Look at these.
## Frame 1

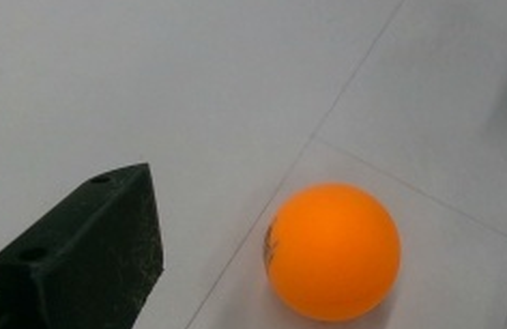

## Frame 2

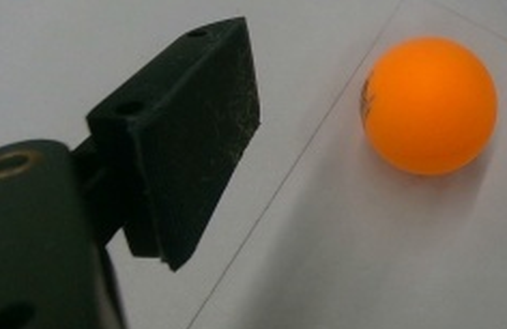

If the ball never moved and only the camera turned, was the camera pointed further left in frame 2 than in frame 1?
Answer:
yes
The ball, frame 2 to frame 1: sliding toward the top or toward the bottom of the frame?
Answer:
toward the bottom
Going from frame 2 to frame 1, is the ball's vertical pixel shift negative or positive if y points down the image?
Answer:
positive
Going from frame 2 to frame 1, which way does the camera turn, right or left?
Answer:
right
